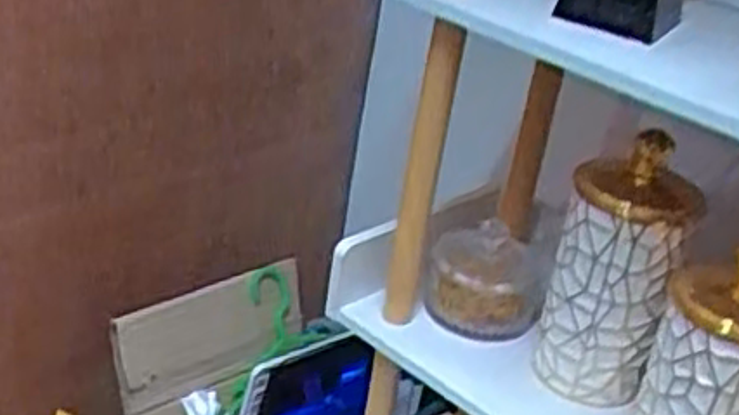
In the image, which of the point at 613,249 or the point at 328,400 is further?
the point at 328,400

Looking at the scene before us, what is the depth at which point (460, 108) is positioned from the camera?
1033mm

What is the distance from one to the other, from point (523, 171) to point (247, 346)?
423 mm

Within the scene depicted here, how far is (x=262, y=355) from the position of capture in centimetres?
132.0

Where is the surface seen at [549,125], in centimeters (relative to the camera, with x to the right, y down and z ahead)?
(18.3, -8.3, 109.0)

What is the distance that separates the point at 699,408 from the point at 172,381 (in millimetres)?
639

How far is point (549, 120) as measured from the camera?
42.71 inches

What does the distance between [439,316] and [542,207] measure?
0.194 meters

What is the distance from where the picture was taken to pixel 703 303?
84.9 cm

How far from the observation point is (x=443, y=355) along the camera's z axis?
3.372 feet

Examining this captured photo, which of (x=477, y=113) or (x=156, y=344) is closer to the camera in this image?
(x=477, y=113)

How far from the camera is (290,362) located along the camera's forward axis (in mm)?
1317

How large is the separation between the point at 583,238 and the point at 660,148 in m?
0.097

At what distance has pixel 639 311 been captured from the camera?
0.900m

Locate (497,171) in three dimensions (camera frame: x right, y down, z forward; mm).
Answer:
(138, -40, 1157)

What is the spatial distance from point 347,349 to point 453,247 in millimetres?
368

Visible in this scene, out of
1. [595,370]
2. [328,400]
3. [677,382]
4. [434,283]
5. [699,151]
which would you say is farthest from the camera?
[328,400]

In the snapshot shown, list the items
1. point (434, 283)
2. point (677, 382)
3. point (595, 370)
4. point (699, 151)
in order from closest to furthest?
point (677, 382), point (595, 370), point (434, 283), point (699, 151)

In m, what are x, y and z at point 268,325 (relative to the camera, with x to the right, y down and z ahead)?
(-0.134, 0.155, 1.376)

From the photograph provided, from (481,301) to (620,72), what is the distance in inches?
9.92

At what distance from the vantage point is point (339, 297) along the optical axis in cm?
103.5

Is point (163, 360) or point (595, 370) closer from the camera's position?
point (595, 370)

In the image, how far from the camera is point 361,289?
3.409 feet
